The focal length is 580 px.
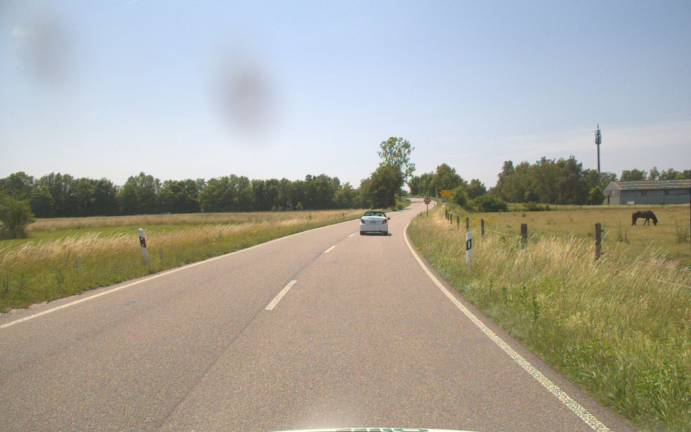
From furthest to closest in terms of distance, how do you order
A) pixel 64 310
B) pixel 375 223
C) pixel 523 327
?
pixel 375 223
pixel 64 310
pixel 523 327

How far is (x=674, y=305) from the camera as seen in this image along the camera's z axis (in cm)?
761

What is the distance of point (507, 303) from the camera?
885 centimetres

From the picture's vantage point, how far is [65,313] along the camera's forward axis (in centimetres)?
853

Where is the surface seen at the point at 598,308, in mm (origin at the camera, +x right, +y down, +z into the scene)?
(3557, 1320, 8363)

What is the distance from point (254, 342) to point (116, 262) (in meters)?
8.13

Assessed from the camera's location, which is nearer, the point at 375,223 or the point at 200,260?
the point at 200,260

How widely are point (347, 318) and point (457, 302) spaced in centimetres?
252

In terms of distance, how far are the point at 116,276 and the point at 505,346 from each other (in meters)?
8.75

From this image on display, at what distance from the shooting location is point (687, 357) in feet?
17.4

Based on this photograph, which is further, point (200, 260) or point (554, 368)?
point (200, 260)

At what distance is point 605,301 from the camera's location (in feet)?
26.4

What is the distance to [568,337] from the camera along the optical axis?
6.48 meters

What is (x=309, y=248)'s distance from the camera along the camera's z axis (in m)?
23.1

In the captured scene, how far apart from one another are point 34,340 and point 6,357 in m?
0.83

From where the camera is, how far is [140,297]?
10.2 metres

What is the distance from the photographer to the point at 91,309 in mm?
9085

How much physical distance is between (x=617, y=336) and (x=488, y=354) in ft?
4.72

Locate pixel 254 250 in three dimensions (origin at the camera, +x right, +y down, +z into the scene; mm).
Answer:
(-3657, 1365, 21956)

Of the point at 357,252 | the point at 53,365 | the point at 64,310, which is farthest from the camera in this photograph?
the point at 357,252

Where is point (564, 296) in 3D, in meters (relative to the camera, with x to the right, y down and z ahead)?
(3.54, 1.32, 9.62)

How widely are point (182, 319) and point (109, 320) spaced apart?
3.24ft

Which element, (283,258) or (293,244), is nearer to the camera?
(283,258)
